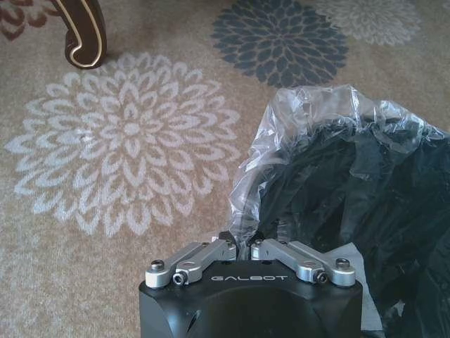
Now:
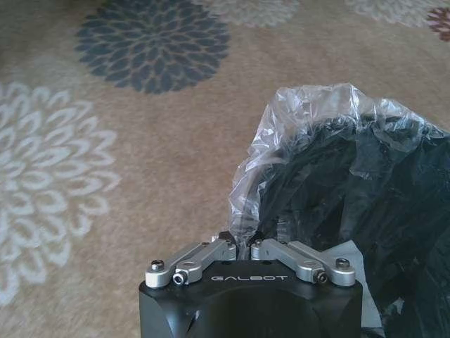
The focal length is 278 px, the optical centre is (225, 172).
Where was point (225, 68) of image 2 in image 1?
[342, 77]
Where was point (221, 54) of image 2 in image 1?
[339, 63]
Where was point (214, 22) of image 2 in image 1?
[335, 33]
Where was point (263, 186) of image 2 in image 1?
moved
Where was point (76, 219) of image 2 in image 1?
[201, 179]
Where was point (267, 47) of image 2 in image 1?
[383, 64]
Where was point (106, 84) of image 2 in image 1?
[234, 71]
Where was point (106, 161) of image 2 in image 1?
[229, 136]
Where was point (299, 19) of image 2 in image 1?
[418, 43]
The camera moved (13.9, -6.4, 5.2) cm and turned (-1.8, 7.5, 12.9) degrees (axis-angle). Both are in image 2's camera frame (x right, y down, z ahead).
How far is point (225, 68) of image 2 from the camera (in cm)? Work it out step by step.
Same point in image 1: (342, 77)
Lens distortion: small
With the camera's turn undone = (342, 77) rotated by (1.8, -7.5, -12.9) degrees = (279, 52)
Shift in x = 279 - 225 = 54 px
Pixels from centre = 279 - 225 = 54 px
Depth = (focal length * move right - pixels from centre * move ahead) / shift = (278 * 13.9 - 54 * 5.2) / 54 = (3864.2 - 280.8) / 54 = 3583.4 / 54 = 66.4 cm
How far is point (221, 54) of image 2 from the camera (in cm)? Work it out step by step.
Same point in image 1: (339, 63)
Lens distortion: small
With the camera's turn undone = (339, 63) rotated by (1.8, -7.5, -12.9) degrees = (273, 39)
Shift in x = 273 - 221 = 52 px
Pixels from centre = 273 - 225 = 48 px
Depth = (focal length * move right - pixels from centre * move ahead) / shift = (278 * 13.9 - 48 * 5.2) / 52 = (3864.2 - 249.6) / 52 = 3614.6 / 52 = 69.5 cm
